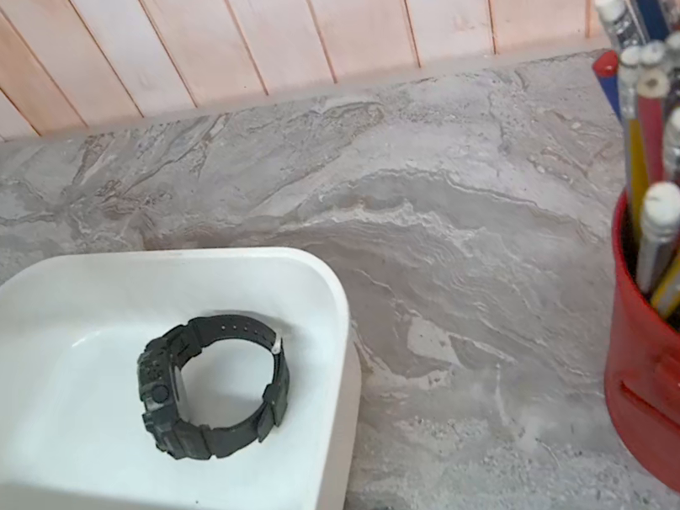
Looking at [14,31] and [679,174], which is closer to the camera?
[679,174]

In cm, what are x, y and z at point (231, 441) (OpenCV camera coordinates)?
(-5.6, 8.9, 29.6)

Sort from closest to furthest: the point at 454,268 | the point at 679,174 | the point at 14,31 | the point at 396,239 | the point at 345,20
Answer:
the point at 679,174, the point at 454,268, the point at 396,239, the point at 345,20, the point at 14,31

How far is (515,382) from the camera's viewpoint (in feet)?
0.951

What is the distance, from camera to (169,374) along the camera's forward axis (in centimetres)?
30.7

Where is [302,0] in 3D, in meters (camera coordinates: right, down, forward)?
(-0.030, -0.191, 0.451)

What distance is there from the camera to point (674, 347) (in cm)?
16.8

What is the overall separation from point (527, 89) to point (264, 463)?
0.979 feet

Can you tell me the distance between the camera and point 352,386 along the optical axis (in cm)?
27.2

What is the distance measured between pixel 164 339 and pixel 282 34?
0.272m

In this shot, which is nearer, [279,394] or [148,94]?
[279,394]

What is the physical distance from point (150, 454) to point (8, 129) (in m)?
0.437

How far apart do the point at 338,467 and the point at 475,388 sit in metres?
0.086

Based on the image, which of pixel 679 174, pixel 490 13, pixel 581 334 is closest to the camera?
pixel 679 174

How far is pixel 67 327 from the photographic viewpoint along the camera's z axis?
38.3cm

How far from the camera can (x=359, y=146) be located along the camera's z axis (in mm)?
436

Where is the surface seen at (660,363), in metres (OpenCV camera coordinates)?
(0.102, 0.032, 0.177)

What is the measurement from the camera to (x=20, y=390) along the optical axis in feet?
1.178

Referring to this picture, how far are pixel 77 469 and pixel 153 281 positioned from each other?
0.114 m

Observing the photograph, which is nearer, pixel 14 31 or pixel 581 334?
pixel 581 334

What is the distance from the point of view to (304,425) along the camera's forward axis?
311mm

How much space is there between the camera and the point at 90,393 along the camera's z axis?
37.9cm

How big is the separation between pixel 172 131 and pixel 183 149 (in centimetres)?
3.6
